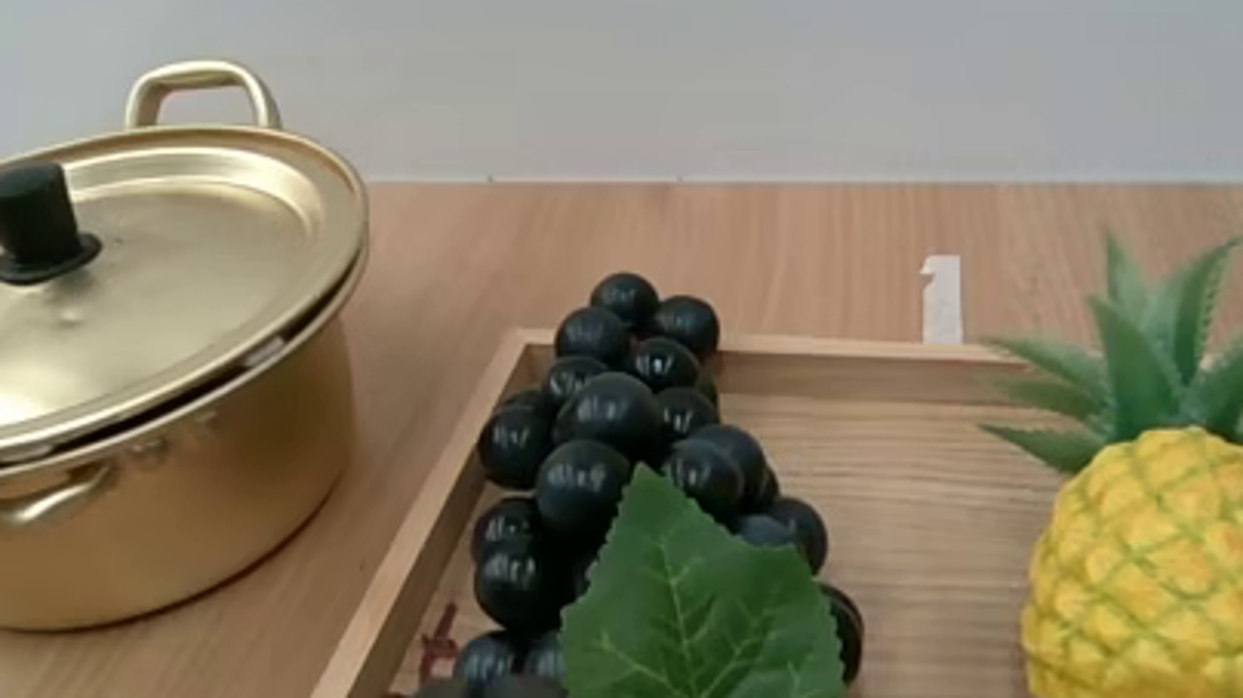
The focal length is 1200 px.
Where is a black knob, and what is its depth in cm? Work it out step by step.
Position in the image: (23, 201)
Edges: (18, 168), (55, 279)
Apparent span = √((55 − 18)² + (279 − 168)²) = 117 px
Actual span ≈ 2.9 cm
Depth = focal length × actual span ÷ apparent span = 1200 × 2.9 ÷ 117 = 29.7 cm
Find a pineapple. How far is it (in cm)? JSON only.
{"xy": [1192, 631], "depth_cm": 19.6}
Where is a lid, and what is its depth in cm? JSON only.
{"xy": [50, 293], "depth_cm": 30.2}
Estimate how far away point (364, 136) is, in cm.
51.2
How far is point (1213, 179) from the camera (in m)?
0.444
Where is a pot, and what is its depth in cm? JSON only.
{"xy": [66, 370], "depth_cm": 27.8}
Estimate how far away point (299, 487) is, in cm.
32.3
